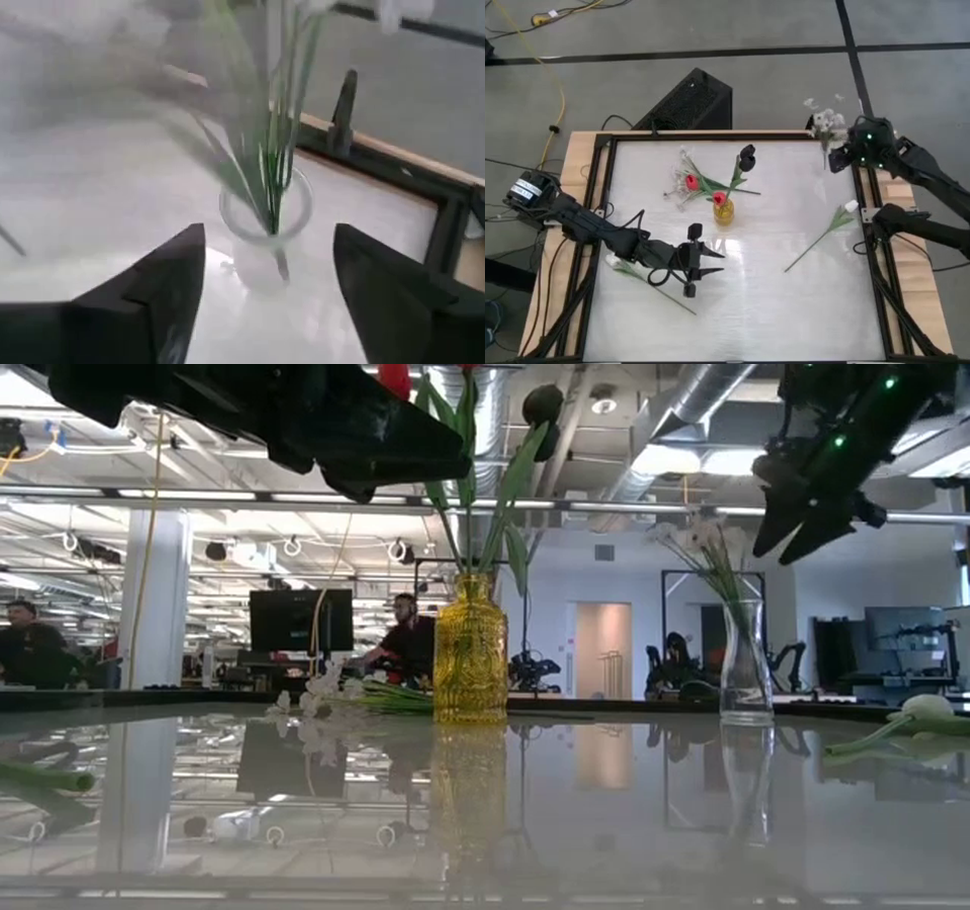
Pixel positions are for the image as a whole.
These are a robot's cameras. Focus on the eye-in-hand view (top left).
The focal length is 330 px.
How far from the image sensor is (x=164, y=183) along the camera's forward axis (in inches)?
12.89

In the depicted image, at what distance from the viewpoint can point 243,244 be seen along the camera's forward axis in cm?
29.3

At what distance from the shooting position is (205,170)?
0.33 metres

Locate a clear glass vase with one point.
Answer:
(256,262)

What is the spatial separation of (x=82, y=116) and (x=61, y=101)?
0.04 metres

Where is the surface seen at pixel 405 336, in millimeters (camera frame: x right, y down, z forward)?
(34, 33, 68)

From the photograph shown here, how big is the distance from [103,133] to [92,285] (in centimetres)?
16.4

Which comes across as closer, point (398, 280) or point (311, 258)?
point (398, 280)

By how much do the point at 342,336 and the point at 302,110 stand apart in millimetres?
220

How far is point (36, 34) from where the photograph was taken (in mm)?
440

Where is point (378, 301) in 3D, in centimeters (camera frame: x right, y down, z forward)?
(3.3, 2.9, 7.8)

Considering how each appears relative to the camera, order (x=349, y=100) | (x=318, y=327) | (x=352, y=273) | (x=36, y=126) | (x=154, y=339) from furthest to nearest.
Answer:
(x=36, y=126), (x=349, y=100), (x=318, y=327), (x=352, y=273), (x=154, y=339)

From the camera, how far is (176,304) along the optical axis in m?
0.07

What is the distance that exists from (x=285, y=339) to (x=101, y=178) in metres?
0.23

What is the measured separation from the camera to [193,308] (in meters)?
0.09

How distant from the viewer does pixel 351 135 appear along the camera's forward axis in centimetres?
31.1

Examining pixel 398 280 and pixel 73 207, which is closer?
pixel 398 280

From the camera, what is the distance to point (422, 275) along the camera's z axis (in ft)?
0.23
